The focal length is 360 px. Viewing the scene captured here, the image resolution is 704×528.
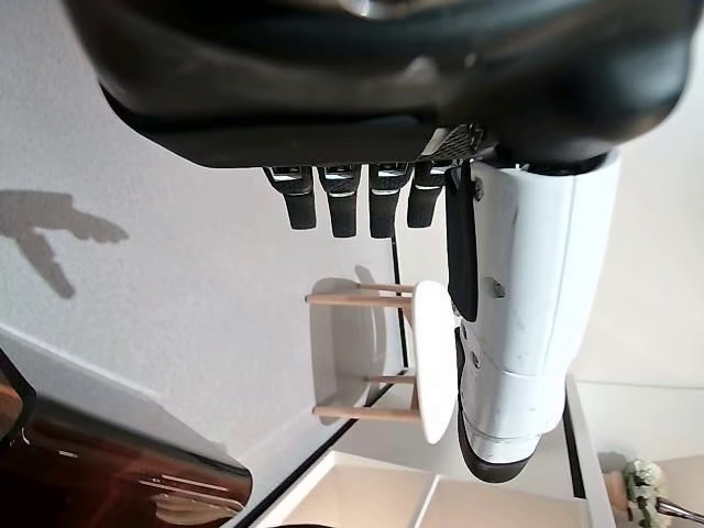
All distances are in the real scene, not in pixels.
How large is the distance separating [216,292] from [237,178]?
10.54 inches

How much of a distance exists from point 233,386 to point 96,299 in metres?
0.347

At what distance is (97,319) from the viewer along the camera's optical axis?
1.889 ft

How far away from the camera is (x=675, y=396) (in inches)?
47.15

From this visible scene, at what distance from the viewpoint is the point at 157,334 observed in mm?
661

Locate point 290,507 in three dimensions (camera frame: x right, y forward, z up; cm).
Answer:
(-17.5, 88.3, -60.4)

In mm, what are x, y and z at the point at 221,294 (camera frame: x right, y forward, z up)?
(-308, 783, -71)

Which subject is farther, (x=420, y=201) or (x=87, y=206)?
(x=87, y=206)

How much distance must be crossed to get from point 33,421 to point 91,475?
0.219ft

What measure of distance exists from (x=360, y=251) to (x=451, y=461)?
733 mm

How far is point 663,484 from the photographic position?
46.84 inches

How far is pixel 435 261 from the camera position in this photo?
158.4cm

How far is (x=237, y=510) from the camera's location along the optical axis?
411 mm

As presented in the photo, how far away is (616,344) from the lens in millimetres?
1253

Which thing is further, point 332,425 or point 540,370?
point 332,425

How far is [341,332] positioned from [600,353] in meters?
0.926

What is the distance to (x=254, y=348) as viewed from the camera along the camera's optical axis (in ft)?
2.832

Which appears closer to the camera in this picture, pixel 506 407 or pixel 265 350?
pixel 506 407

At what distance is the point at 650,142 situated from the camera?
3.781 ft

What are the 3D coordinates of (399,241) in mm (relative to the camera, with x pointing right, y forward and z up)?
(175, 1645, 94)

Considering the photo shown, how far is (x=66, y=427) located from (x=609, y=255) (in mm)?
1455

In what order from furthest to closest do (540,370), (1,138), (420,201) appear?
1. (1,138)
2. (420,201)
3. (540,370)

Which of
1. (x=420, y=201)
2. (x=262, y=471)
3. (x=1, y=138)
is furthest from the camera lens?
(x=262, y=471)
